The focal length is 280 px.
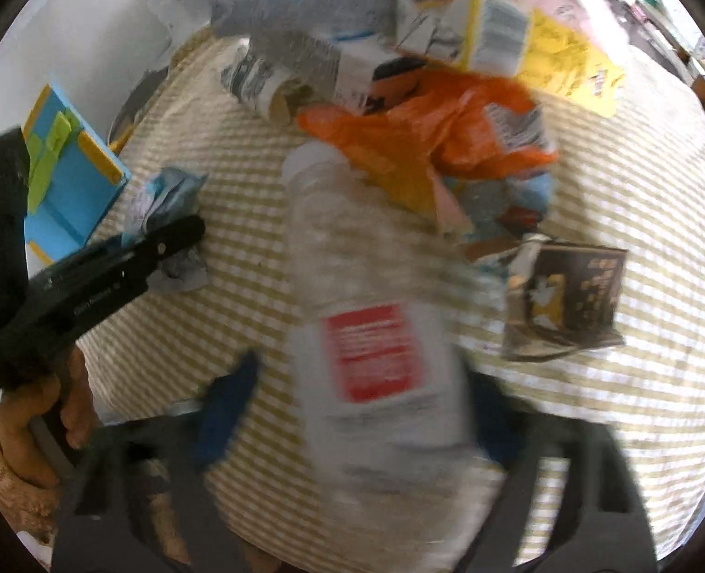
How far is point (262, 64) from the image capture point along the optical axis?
4.92 inches

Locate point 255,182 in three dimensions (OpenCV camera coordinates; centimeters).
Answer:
(-5.9, -6.2, 15.5)

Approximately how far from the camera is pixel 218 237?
155 millimetres

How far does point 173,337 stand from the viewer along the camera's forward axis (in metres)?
0.15

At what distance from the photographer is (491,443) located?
0.233ft

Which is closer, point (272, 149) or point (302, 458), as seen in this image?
point (302, 458)

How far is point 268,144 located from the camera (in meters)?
0.16

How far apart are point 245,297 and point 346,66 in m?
0.13

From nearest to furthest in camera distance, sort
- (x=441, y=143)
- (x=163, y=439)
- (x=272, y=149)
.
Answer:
(x=163, y=439), (x=441, y=143), (x=272, y=149)

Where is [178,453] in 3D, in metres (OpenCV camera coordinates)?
(-0.047, 0.046, 0.056)

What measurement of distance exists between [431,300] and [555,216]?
0.07 metres

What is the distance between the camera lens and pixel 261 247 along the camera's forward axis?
0.475 ft

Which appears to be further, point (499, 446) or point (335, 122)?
point (335, 122)

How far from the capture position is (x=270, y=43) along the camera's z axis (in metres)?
0.12

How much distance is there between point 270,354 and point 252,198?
8.9cm

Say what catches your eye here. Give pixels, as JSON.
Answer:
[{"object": "clear plastic bottle", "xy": [356, 308]}, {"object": "striped cloth", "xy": [631, 216]}]

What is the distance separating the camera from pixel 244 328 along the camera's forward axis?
13.9cm
